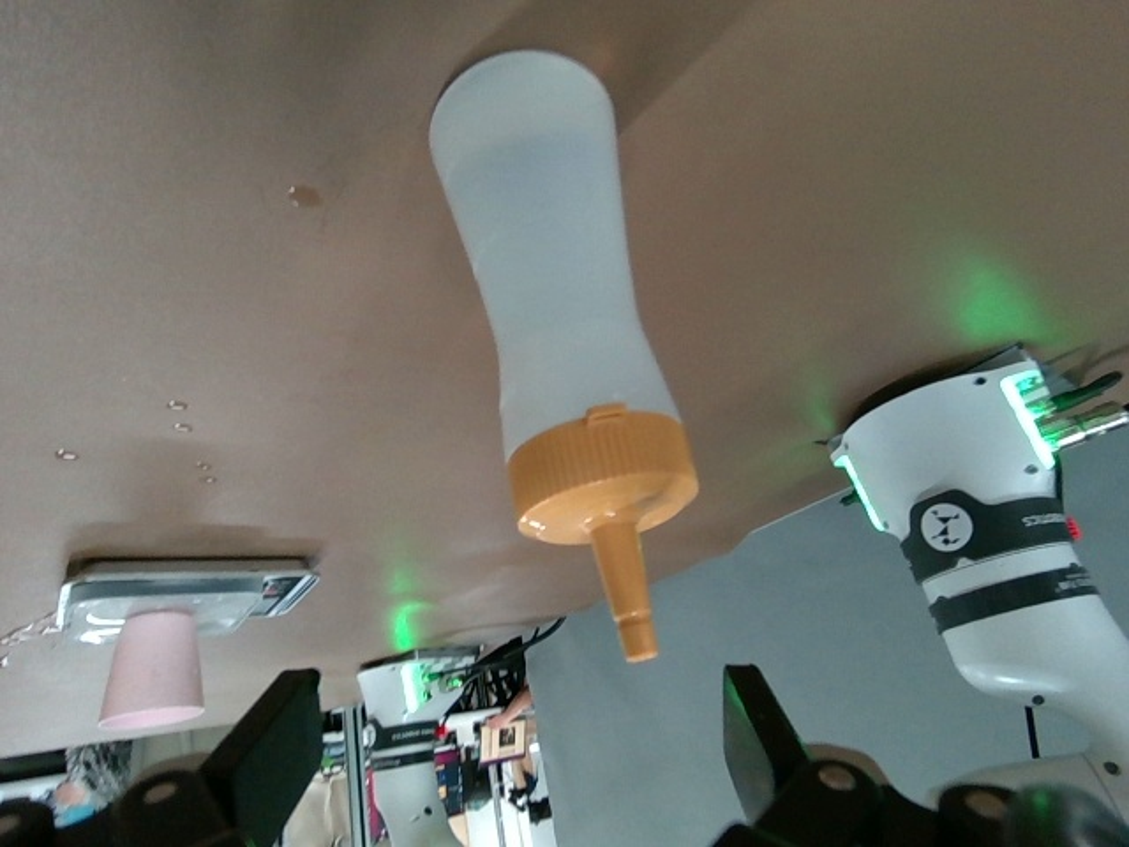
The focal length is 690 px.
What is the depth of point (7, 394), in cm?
34.4
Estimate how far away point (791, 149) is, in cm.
29.8
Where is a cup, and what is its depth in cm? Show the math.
Pixel: (156, 667)
Opposite edges: (151, 611), (151, 729)
Apparent size = 729 − 611 = 118 px
True size ≈ 9.7 cm
Distance from the camera = focal length × true size ÷ apparent size = 690 × 9.7 ÷ 118 = 56.7 cm
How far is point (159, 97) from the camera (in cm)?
22.2
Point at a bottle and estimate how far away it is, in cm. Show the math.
Pixel: (549, 337)
Opposite edges: (500, 374), (646, 340)
Apparent size = √((646 − 500)² + (374 − 340)²) = 150 px
True size ≈ 4.4 cm
Distance from the camera = focal length × true size ÷ apparent size = 690 × 4.4 ÷ 150 = 20.2 cm
